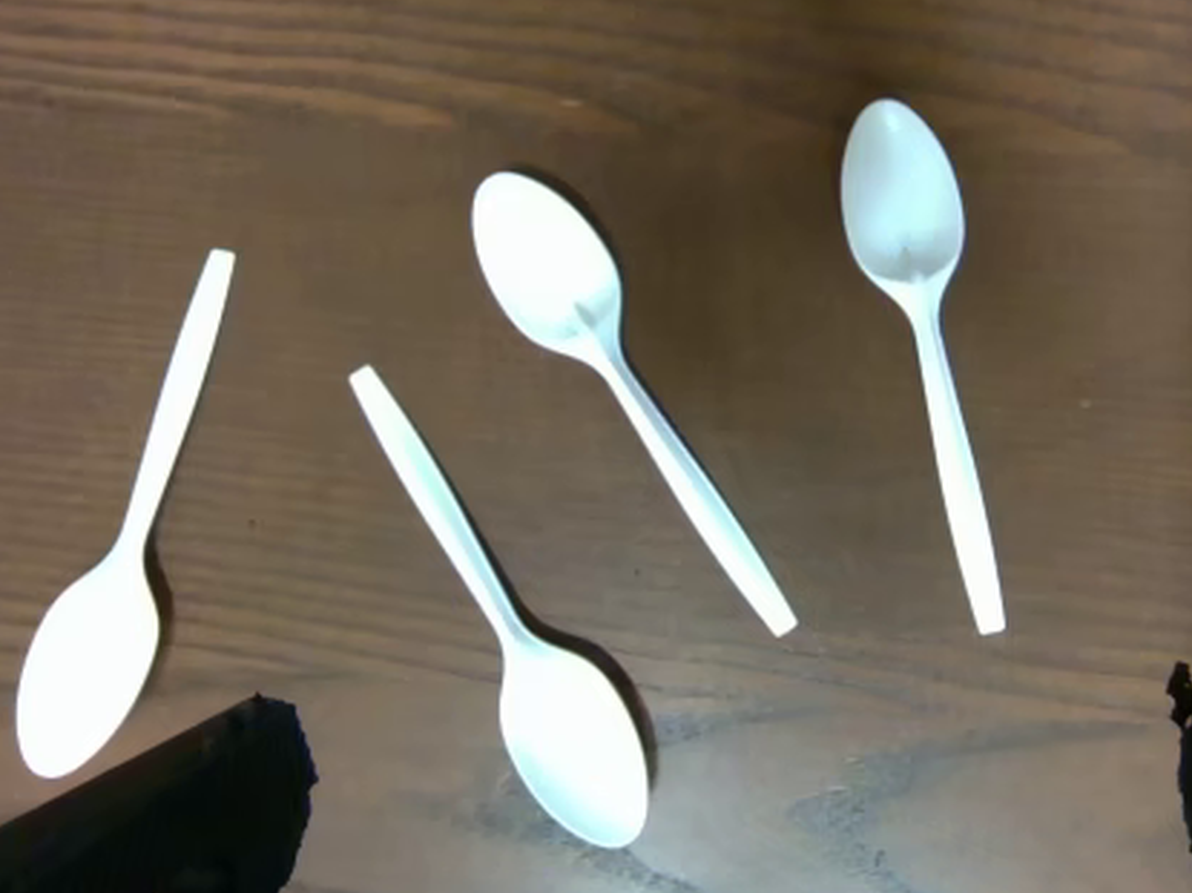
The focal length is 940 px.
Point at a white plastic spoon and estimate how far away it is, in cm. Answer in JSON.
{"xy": [903, 202], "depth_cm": 29.4}
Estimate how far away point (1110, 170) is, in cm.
30.6
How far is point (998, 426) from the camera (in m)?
0.298
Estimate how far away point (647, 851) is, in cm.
28.8
